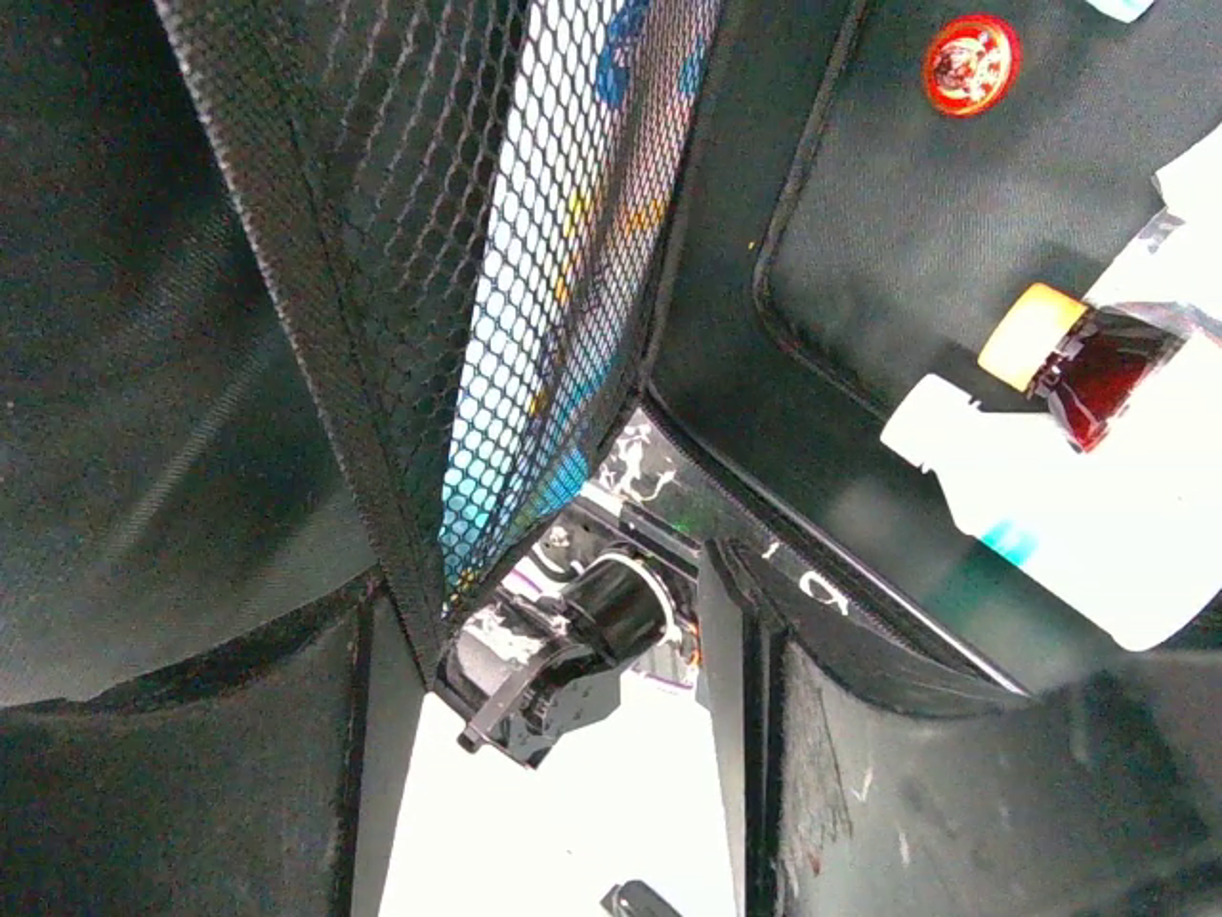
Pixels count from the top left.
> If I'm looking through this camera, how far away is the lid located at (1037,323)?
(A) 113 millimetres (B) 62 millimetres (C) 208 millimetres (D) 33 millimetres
C
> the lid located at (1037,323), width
16 millimetres
